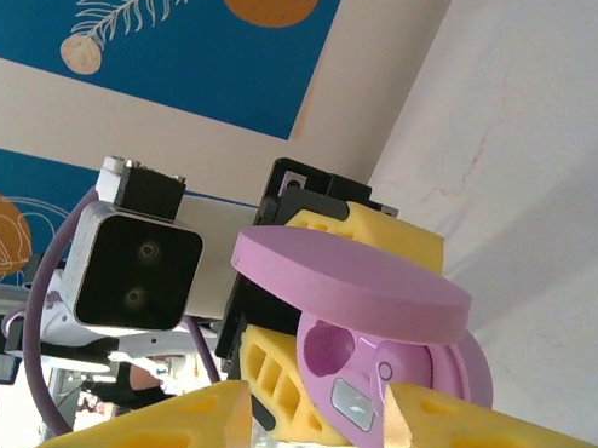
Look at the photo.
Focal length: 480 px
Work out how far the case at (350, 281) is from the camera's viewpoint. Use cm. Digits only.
8.3
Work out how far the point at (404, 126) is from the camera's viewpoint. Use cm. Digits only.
68.7
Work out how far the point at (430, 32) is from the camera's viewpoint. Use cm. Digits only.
71.6
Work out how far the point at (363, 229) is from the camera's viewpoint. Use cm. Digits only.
13.8
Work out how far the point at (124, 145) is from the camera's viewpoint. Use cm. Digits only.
69.8
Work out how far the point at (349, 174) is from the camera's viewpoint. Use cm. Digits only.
81.1
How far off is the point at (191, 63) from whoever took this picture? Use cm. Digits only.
66.1
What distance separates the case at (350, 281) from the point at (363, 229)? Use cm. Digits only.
5.7
